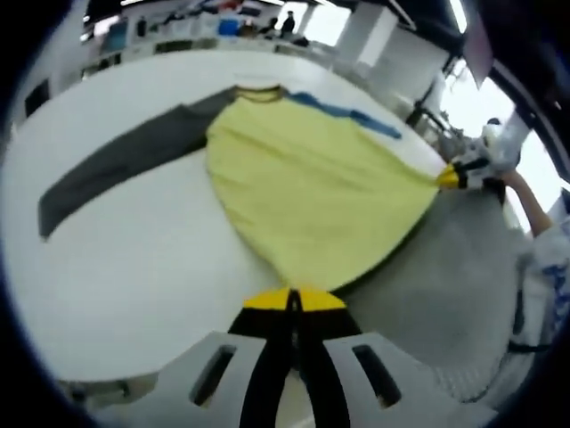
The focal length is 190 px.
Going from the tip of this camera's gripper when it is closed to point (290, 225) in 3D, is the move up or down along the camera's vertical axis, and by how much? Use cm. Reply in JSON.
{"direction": "up", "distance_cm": 3.3}

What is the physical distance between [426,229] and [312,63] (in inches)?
49.16

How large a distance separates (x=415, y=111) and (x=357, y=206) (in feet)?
3.397

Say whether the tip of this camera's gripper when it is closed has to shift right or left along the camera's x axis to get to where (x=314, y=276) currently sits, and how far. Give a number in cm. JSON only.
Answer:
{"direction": "right", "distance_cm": 2.4}

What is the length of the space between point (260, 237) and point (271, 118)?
24.7 centimetres

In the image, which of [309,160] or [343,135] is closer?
[309,160]

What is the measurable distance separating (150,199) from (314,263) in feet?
0.626

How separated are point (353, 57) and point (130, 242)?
15.486 ft

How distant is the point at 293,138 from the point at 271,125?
49mm

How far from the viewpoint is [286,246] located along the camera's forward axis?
18.3 centimetres

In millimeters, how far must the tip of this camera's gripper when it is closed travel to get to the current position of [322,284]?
53

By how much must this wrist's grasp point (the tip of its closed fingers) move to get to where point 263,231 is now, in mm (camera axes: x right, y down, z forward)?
(-26, -28, 63)

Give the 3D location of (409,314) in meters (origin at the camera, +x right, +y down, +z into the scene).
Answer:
(0.145, 0.130, 0.174)

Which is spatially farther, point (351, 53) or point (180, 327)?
point (351, 53)

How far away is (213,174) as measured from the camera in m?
0.211

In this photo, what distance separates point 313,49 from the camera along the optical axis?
81.44 inches

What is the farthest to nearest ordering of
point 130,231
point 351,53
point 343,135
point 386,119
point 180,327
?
point 351,53 > point 386,119 > point 343,135 > point 130,231 > point 180,327

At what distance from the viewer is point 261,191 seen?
0.715 feet

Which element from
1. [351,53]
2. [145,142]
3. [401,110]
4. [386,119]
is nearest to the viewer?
[145,142]

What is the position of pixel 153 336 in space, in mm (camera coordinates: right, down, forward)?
(-114, 106, 97)

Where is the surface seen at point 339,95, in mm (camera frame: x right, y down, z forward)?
(181, -424, 609)

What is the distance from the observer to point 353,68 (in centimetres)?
285.1

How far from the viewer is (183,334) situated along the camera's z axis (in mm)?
110

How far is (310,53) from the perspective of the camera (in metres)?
2.095

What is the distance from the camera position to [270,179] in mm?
233

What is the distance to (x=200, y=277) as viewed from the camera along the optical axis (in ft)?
0.475

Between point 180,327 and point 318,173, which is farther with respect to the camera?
point 318,173
